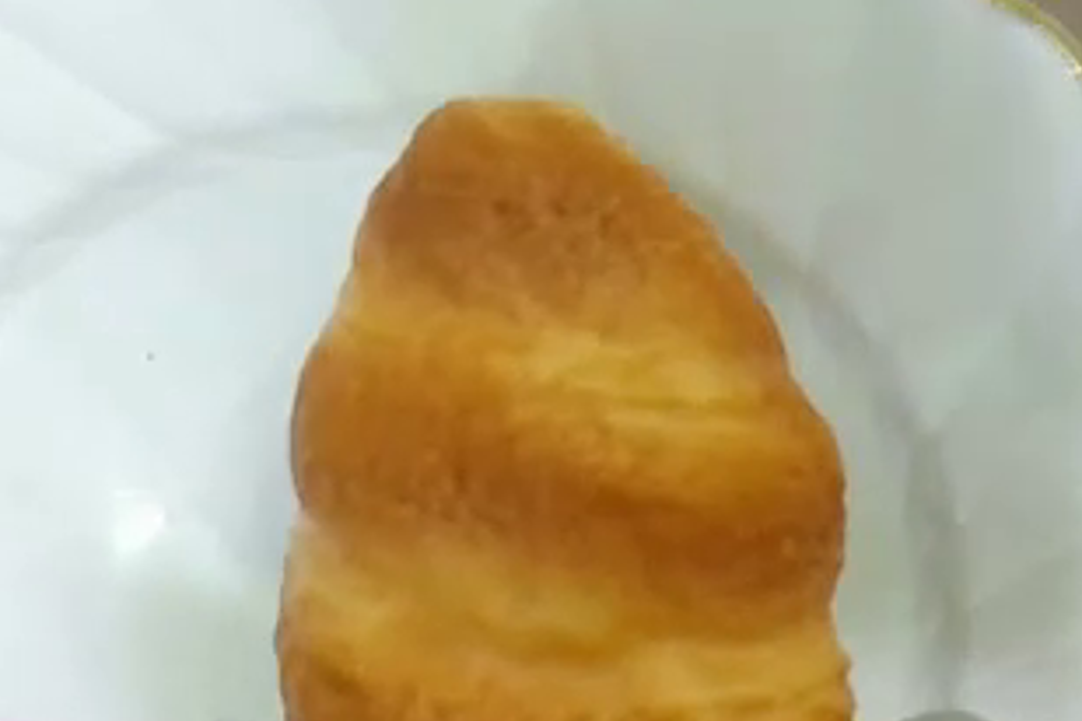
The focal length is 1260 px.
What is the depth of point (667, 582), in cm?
9.2
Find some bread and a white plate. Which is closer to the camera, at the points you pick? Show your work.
Bread: pixel (569, 582), depth ≈ 9.2 cm
White plate: pixel (12, 351), depth ≈ 15.3 cm
Comparison: 9.2 < 15.3
Closer: bread
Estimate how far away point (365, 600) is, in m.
0.096
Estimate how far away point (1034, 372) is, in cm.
13.8
